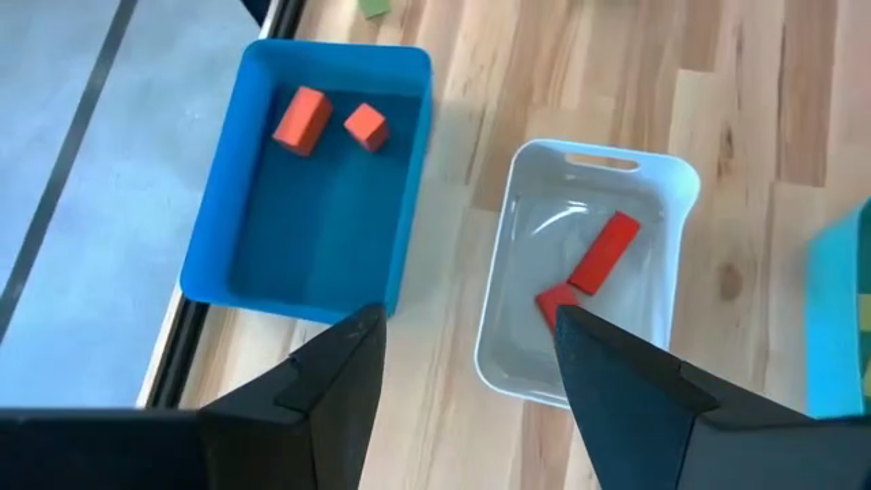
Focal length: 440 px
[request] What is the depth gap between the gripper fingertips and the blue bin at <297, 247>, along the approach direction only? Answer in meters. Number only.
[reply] 0.314
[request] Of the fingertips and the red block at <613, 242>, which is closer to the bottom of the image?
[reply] the fingertips
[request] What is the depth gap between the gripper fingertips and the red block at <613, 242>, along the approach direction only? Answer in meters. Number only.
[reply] 0.262
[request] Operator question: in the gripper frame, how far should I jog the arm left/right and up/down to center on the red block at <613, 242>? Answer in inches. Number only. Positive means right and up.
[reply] [+5.5, -2.7]
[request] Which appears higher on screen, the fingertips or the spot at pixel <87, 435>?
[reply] the fingertips
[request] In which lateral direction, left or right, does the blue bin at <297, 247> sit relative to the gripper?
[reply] left
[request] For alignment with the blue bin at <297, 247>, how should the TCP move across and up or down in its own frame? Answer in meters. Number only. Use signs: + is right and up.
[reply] [-0.151, -0.092]
